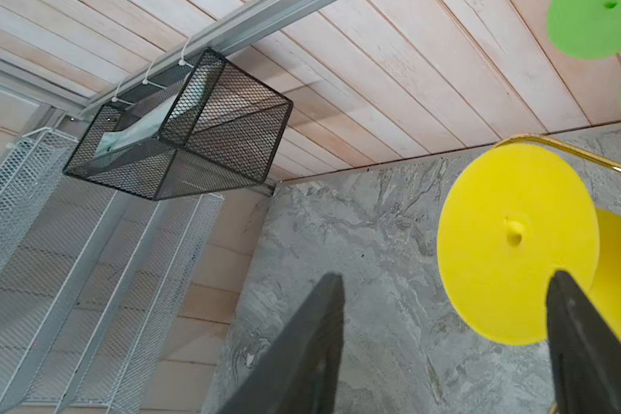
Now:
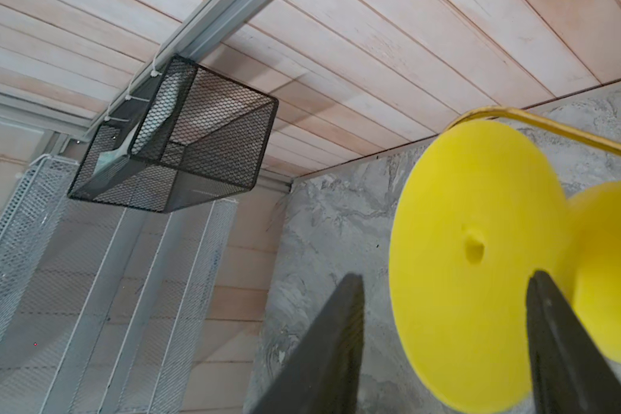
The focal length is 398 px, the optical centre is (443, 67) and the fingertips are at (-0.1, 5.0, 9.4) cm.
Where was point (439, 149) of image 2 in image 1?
[488, 155]
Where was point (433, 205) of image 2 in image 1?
[479, 200]
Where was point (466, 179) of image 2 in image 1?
[508, 181]
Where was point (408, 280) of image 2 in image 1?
[455, 257]
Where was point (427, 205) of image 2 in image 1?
[474, 199]
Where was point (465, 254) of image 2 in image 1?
[506, 240]
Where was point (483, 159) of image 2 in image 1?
[524, 167]
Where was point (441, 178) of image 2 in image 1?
[487, 179]
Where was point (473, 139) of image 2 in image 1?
[517, 150]
